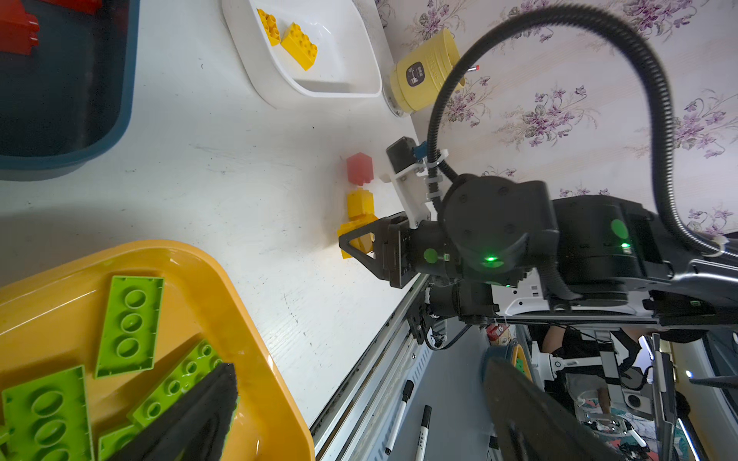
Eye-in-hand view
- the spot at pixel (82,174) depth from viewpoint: 19.5 cm.
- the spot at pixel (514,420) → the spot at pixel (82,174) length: 29.8 cm.
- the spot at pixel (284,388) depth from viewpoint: 21.8 cm.
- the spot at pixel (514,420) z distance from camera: 8.0 cm.
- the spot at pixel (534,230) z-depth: 16.8 cm.
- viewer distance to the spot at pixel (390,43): 75.1 cm.
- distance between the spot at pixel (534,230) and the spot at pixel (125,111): 27.6 cm.
